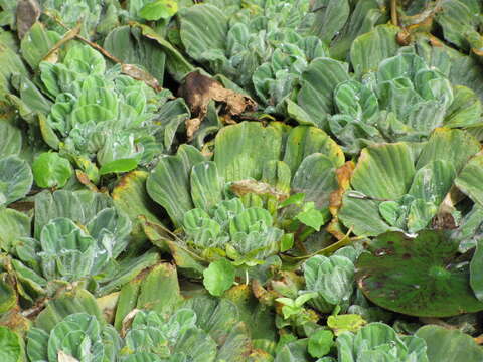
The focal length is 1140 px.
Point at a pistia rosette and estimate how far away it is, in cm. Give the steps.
Pixel: (248, 190)
Endpoints: (169, 214), (342, 162)
Size in pixels = √((342 − 169)² + (214 − 162)²) = 181 px
Actual size ≈ 18.5 cm
Depth = focal length × actual size / size in pixels = 1140 × 18.5 / 181 = 116.5 cm
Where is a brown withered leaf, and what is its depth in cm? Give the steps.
Pixel: (337, 197)
Endpoints: (332, 234), (347, 161)
Size in pixels = √((347 − 332)² + (234 − 161)²) = 75 px
Actual size ≈ 7.6 cm
Depth = focal length × actual size / size in pixels = 1140 × 7.6 / 75 = 115.5 cm
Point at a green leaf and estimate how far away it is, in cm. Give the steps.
Pixel: (176, 188)
Endpoints: (171, 219), (183, 145)
Size in pixels = √((183 − 171)² + (219 − 145)²) = 75 px
Actual size ≈ 7.8 cm
Depth = focal length × actual size / size in pixels = 1140 × 7.8 / 75 = 118.6 cm
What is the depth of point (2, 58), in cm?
127.4
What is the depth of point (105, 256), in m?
1.087
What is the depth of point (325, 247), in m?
1.139
